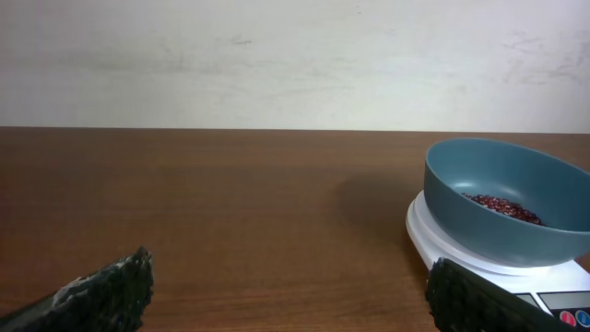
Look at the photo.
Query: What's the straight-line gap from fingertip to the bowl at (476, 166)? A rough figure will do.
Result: 36 centimetres
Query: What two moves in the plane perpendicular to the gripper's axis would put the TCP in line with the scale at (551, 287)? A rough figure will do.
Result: right: 24 centimetres, down: 15 centimetres
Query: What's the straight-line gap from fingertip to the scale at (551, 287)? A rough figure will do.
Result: 31 centimetres
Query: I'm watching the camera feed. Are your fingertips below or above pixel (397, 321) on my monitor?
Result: above
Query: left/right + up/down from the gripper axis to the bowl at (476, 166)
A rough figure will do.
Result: right: 23 centimetres, down: 9 centimetres
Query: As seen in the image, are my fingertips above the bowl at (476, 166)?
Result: no
